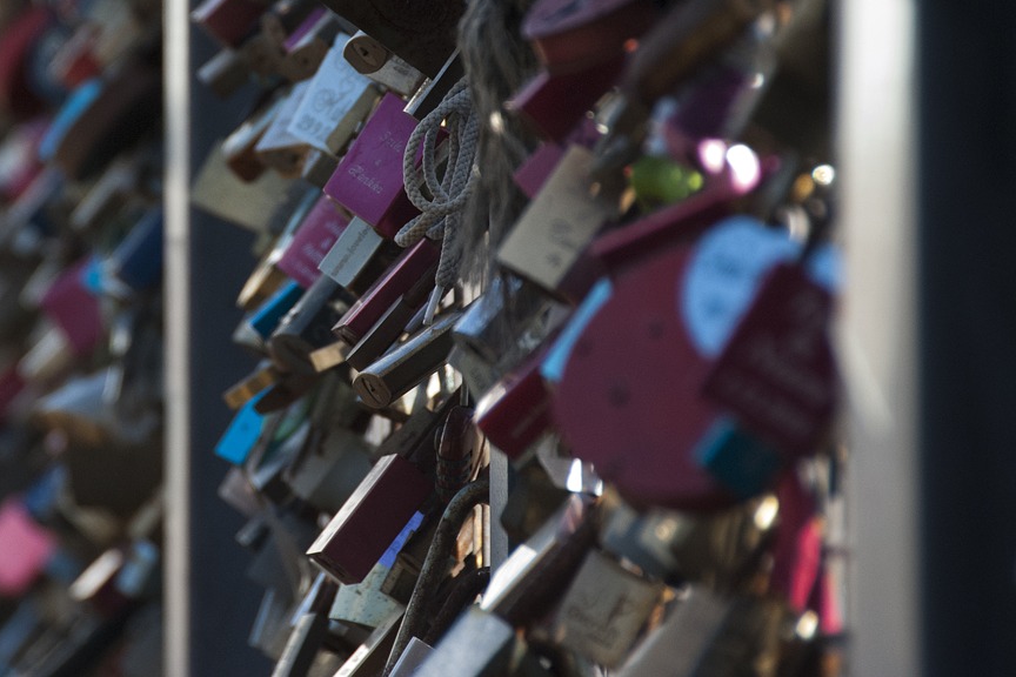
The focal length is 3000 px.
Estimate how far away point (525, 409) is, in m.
1.02
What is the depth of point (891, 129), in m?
0.83
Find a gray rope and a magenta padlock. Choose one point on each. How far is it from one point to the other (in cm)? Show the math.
Gray rope: pixel (498, 59), depth ≈ 106.5 cm
Magenta padlock: pixel (637, 388), depth ≈ 92.4 cm
Difference in the image plane ≈ 11.2 cm
Depth difference = 106.5 − 92.4 = 14.1 cm
Distance = √(difference in the image plane² + depth difference²) = √(11.2² + 14.1²) = 18.0 cm
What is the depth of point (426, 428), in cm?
119.1
